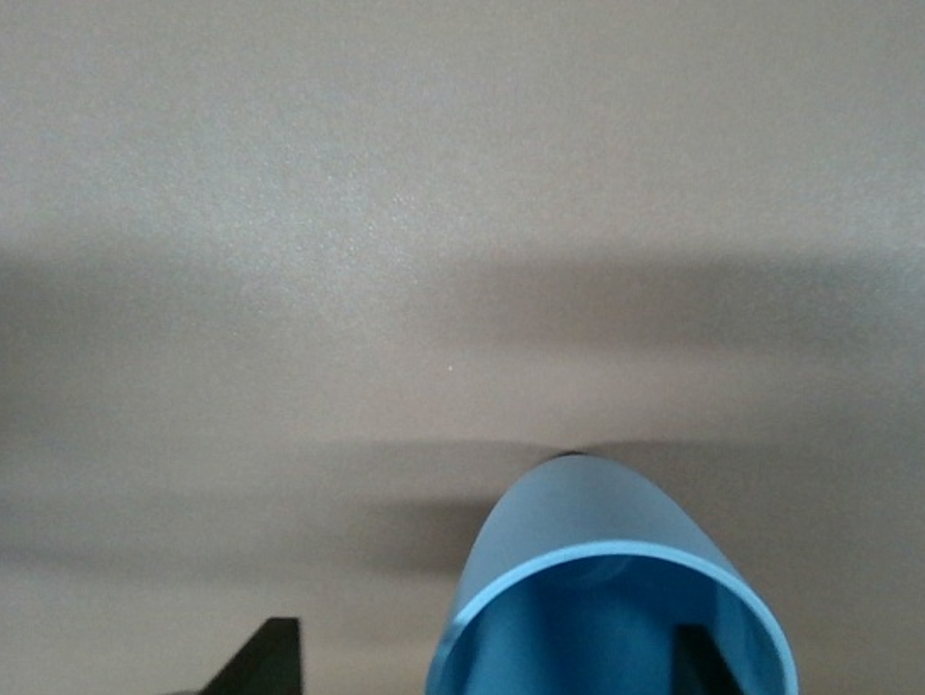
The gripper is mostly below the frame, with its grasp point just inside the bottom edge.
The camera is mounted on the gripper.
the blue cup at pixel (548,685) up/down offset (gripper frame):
Down by 2 cm.
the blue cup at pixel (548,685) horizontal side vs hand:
Right.
